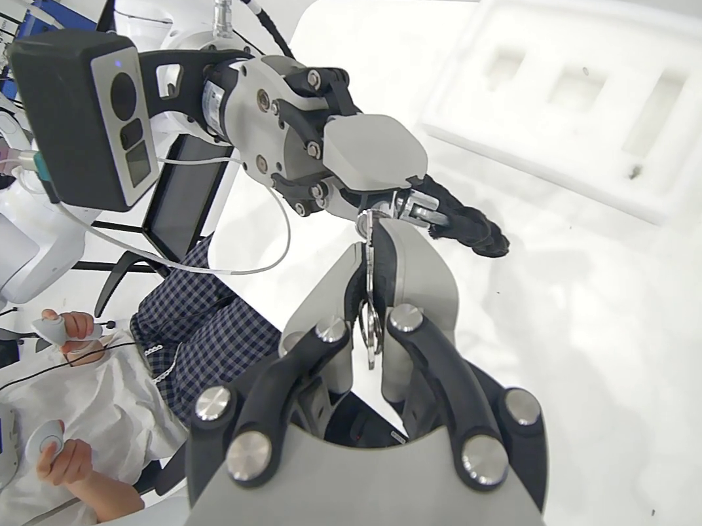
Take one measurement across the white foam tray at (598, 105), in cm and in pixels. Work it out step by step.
True span ≈ 21.4 cm
Edge pixels: (554, 183), (617, 3)
Span in the image = √((617 - 554)² + (183 - 3)²) = 191 px
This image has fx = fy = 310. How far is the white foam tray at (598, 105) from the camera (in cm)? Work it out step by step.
Depth = focal length · true span / span in the image = 310 · 21.4 / 191 = 34.7 cm
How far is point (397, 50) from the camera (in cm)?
50.2
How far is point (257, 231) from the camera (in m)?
0.610
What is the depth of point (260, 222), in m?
0.607
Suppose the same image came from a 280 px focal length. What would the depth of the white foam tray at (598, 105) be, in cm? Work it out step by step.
Depth = focal length · true span / span in the image = 280 · 21.4 / 191 = 31.4 cm
